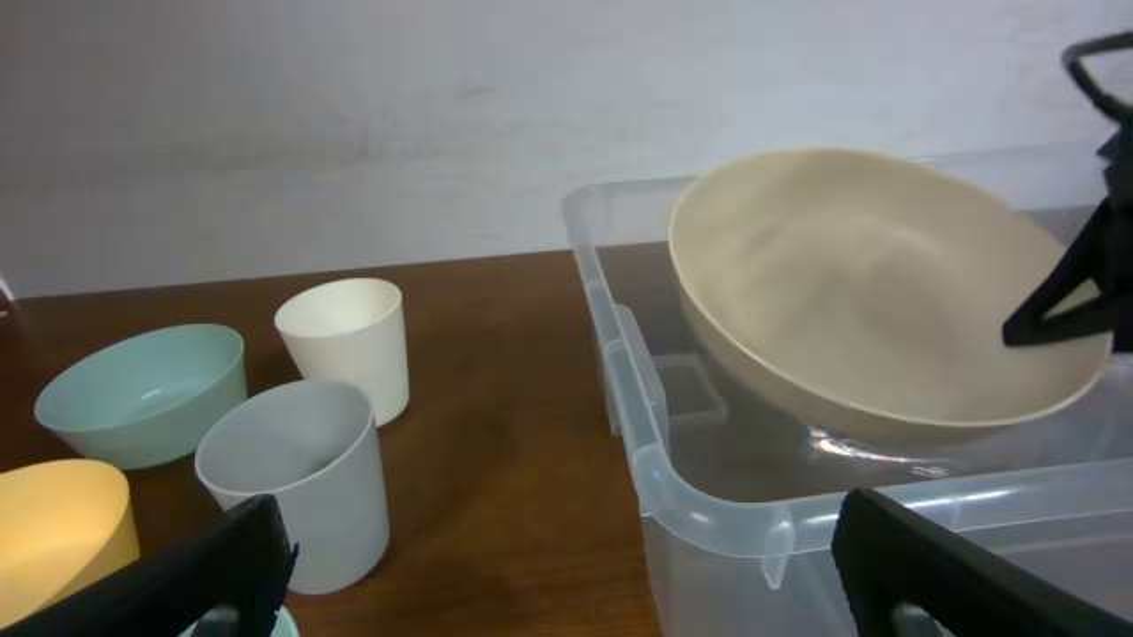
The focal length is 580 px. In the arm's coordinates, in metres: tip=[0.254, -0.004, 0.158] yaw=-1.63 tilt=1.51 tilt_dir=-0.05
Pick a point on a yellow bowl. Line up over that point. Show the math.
Yellow bowl: at (68, 537)
Going straight down, the gripper lands: below the picture
Offset right in the picture: about -0.280 m
Offset up in the picture: about 0.140 m
Picture right, in the arm's axes = (cos(yaw), sin(yaw)) = (cos(-1.63), sin(-1.63)) = (-0.059, -0.998)
Picture up, in the arm's axes = (-sin(yaw), cos(yaw)) = (0.998, -0.059)
Move = offset right * picture right + offset up * picture up = -0.280 * (-0.059, -0.998) + 0.140 * (0.998, -0.059) = (0.156, 0.271) m
Goal = tip + move = (0.254, -0.004) + (0.156, 0.271) = (0.410, 0.267) m
Length of the move = sqrt(0.156^2 + 0.271^2) = 0.313 m
Lined up before moving (within 0.02 m)? 0.313 >= 0.02, so no
